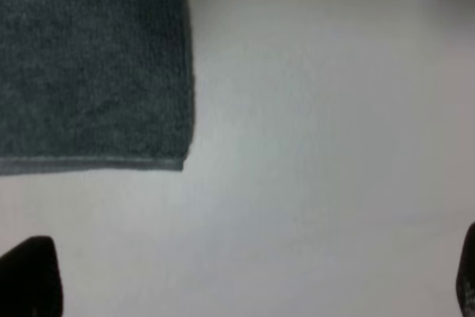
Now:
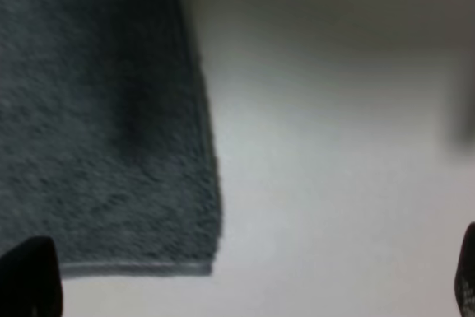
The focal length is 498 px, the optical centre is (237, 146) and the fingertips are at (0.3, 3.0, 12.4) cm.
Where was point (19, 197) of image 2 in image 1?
[25, 98]
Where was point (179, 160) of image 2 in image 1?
[165, 73]
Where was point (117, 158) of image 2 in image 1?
[113, 69]
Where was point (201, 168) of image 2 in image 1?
[183, 82]
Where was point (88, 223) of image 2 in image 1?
[83, 123]
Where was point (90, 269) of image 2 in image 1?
[81, 163]
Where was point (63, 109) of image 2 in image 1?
[72, 24]
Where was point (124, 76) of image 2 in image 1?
[126, 0]
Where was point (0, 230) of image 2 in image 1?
[5, 126]
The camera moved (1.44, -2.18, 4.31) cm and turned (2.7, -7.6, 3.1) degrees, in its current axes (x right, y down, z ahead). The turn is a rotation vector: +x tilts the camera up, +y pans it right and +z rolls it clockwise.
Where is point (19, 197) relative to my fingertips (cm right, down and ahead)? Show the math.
In image 1: (25, 98)
Lens distortion: small
With the camera's turn undone = (25, 98) rotated by (-2.7, 7.6, -3.1) degrees = (98, 132)
Parallax in x = 98 - 19 = 79 px
Pixels from centre = 98 - 237 = -139 px
Depth = (focal length × move right - pixels from centre × move ahead) / parallax = (498 × 1.44 - (-139) × 4.31) / 79 = (717.12 - (-599.09)) / 79 = 1316.21 / 79 = 16.7 cm
Right of the camera = (x - centre x) × depth / focal length = (19 - 237) × 16.7 / 498 = -7.3 cm
Down from the camera = (y - centre y) × depth / focal length = (197 - 146) × 16.7 / 498 = 1.7 cm
From the fingertips = (right, down, depth) - fingertips = (-7.3, 1.7, 16.7) - (0.3, 3.0, 12.4) = (-7.6, -1.3, 4.3) cm
If I closed now, would that point be between the fingertips? no
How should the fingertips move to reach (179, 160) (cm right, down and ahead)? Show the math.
In image 1: (165, 73)
Lens distortion: small
With the camera's turn undone = (165, 73) rotated by (-2.7, 7.6, -3.1) degrees = (229, 100)
Parallax in y = 100 - 160 = -60 px
Pixels from centre = 100 - 146 = -46 px
Depth = (focal length × move down - pixels from centre × move ahead) / parallax = (498 × (-2.18) - (-46) × 4.31) / (-60) = (-1085.64 - (-198.26)) / (-60) = -887.38 / (-60) = 14.8 cm
Right of the camera = (x - centre x) × depth / focal length = (179 - 237) × 14.8 / 498 = -1.7 cm
Down from the camera = (y - centre y) × depth / focal length = (160 - 146) × 14.8 / 498 = 0.4 cm
From the fingertips = (right, down, depth) - fingertips = (-1.7, 0.4, 14.8) - (0.3, 3.0, 12.4) = (-2.0, -2.6, 2.4) cm
If I closed now, would that point be between the fingertips? no
